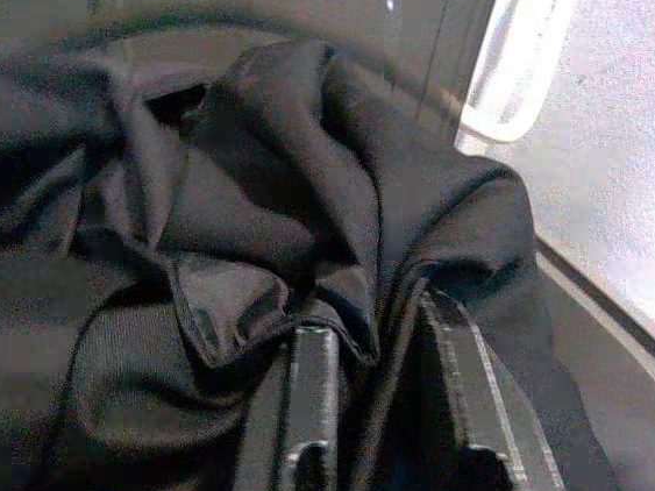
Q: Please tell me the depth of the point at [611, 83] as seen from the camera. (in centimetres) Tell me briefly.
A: From the viewpoint of this photo, the point at [611, 83] is 59.0 centimetres away.
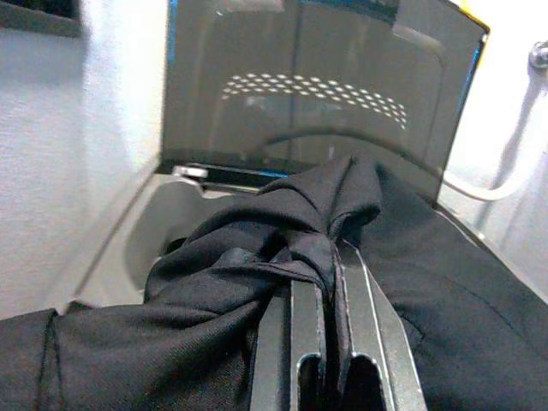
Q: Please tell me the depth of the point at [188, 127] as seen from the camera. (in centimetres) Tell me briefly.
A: From the viewpoint of this photo, the point at [188, 127] is 48.3 centimetres away.
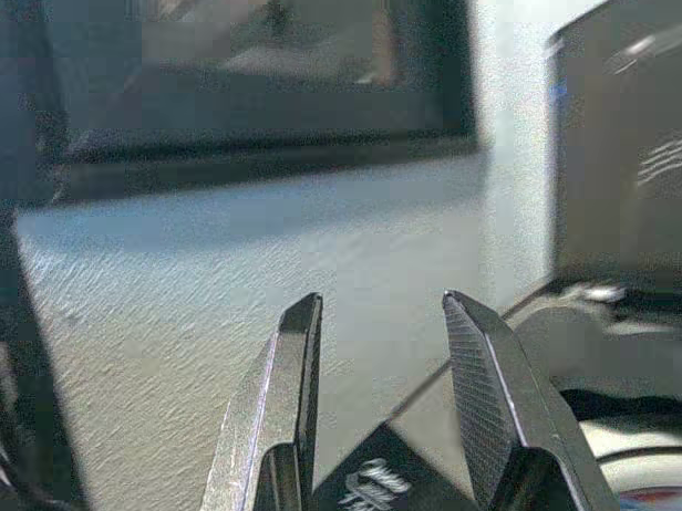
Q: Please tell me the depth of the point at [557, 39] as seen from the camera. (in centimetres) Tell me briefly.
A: From the viewpoint of this photo, the point at [557, 39] is 44.8 centimetres away.
